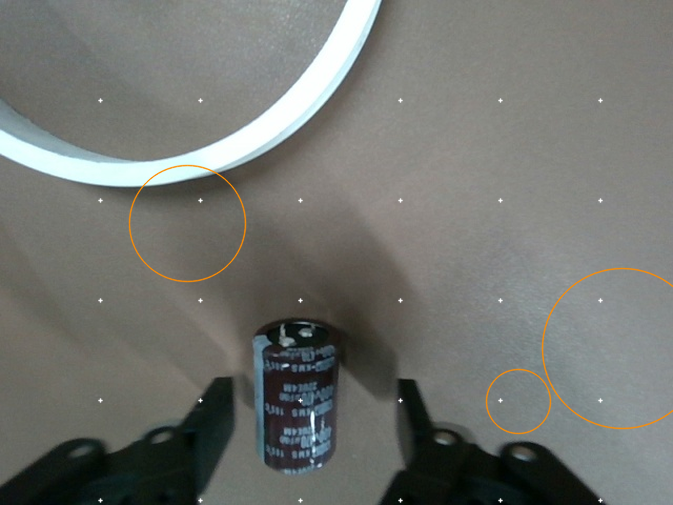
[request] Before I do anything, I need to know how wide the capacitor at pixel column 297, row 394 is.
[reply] 0.03 m
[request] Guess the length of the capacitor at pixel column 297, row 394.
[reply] 0.05 m
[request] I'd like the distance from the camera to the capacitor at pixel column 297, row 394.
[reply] 0.13 m
